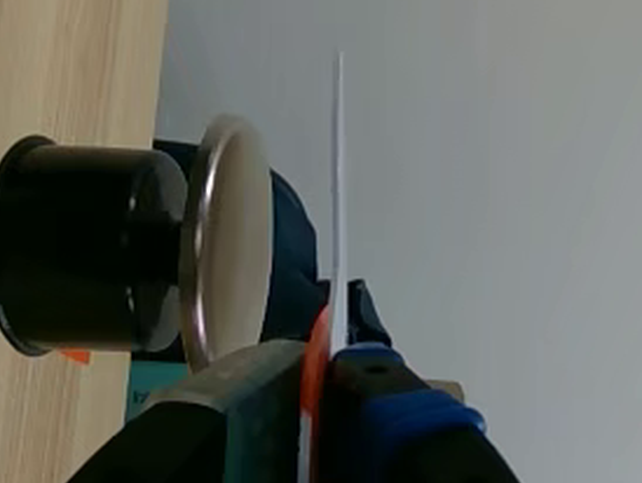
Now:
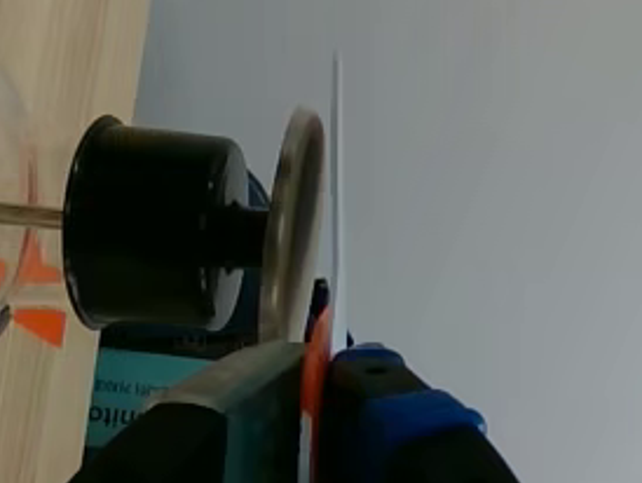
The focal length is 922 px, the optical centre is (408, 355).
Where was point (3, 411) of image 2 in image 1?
[26, 432]
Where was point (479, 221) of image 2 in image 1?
[515, 213]
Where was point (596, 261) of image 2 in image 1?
[638, 247]
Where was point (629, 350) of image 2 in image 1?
out of view
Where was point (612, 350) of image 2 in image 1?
out of view
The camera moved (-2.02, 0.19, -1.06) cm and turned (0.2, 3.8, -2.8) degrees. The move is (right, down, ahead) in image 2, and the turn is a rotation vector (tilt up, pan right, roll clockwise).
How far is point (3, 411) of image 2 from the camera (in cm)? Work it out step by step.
In image 1: (26, 432)
Lens distortion: small
Without the rotation = (26, 432) rotated by (-0.2, -3.8, 2.8) degrees = (-51, 417)
Parallax in x = -51 - 3 = -54 px
Pixels from centre = -51 - 408 = -459 px
Depth = (focal length * move right - pixels from centre * move ahead) / parallax = (922 * (-2.02) - (-459) * (-1.06)) / (-54) = (-1862.44 - 486.54) / (-54) = -2348.98 / (-54) = 43.5 cm
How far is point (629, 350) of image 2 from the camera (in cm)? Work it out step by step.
In image 1: out of view, so can't triangulate
Estimated depth ~ 109.0 cm
